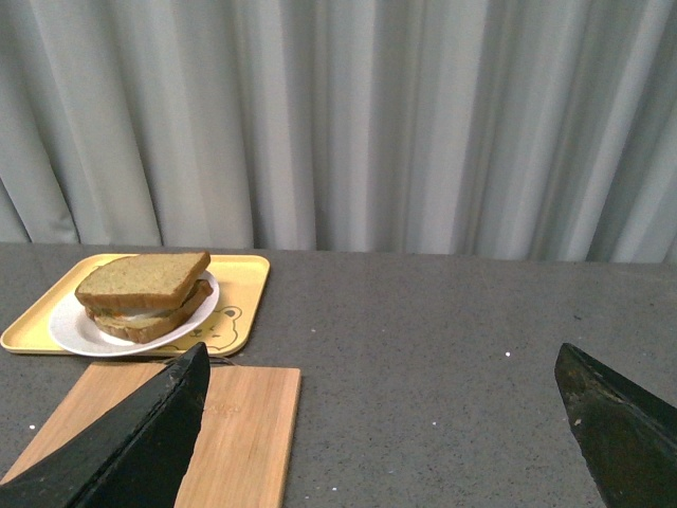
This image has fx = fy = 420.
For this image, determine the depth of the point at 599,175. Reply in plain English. The point at 599,175 appears at a camera distance of 25.0in.
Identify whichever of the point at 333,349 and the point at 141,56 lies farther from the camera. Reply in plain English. Seen from the camera, of the point at 333,349 and the point at 141,56 the further one is the point at 141,56.
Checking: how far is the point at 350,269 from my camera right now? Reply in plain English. The camera sees the point at 350,269 at a depth of 26.9in.
